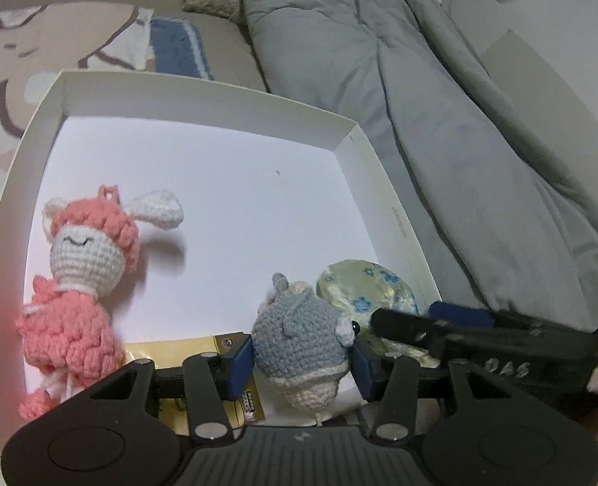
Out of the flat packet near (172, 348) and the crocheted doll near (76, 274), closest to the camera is the crocheted doll.
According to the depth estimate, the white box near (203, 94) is 24.6 cm from the camera.
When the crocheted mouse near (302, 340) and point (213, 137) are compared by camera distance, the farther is point (213, 137).
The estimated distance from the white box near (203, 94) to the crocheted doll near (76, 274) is 19.7 cm.
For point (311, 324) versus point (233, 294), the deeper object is point (233, 294).
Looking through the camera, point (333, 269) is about 23.1 cm away.
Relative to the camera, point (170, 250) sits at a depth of 19.4 cm.
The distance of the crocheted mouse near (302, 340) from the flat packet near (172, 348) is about 7.0 cm.
